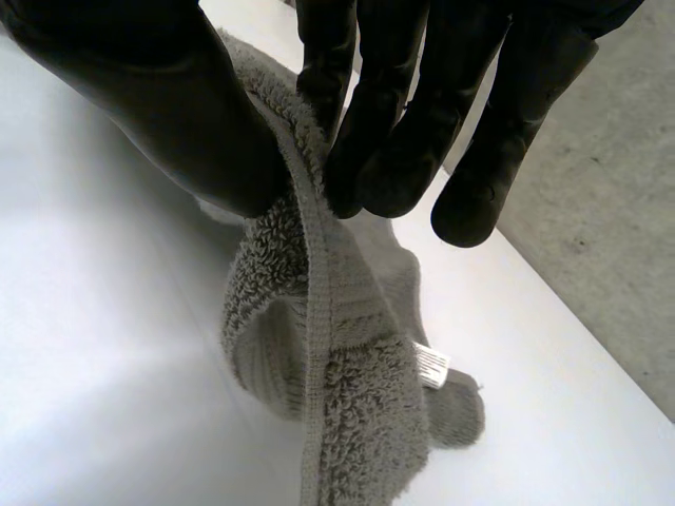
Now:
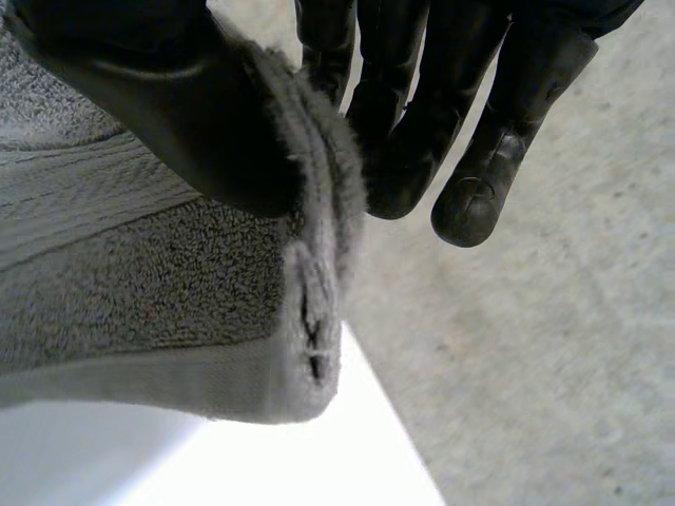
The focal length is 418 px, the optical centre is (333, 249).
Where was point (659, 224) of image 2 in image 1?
out of view
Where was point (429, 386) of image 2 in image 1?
out of view
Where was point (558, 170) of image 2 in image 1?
out of view
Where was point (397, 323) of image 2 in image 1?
[656, 330]
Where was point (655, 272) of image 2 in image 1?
out of view
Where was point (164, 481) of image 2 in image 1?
[517, 474]
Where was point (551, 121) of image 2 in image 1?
out of view
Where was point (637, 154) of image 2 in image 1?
out of view
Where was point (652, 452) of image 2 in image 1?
out of view
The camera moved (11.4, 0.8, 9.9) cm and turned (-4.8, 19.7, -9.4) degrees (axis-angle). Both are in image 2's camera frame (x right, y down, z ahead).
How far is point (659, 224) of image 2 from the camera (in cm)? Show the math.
Match in image 1: out of view, so can't triangulate
Estimated depth ≈ 43.5 cm
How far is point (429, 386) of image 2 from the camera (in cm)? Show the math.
Match in image 1: out of view, so can't triangulate
Estimated depth ≈ 56.2 cm
